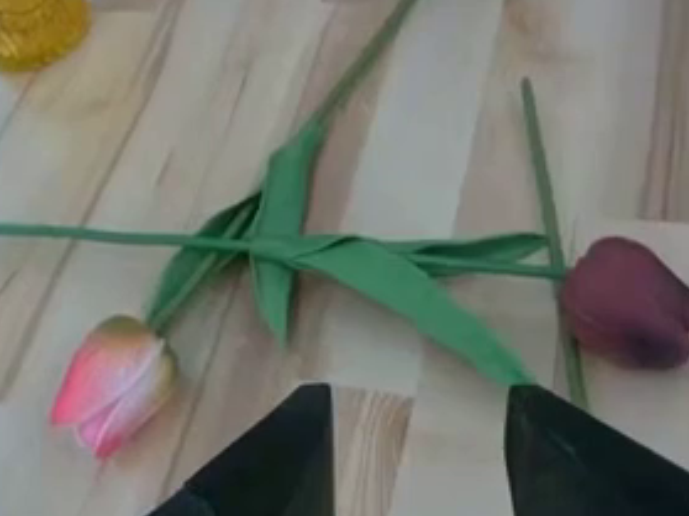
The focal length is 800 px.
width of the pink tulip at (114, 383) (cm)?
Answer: 3.4
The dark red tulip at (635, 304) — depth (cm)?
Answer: 24.2
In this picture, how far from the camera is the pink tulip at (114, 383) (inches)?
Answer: 10.4
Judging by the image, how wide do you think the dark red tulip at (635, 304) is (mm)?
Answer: 45
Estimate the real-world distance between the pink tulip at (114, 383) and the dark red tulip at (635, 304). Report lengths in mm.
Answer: 168
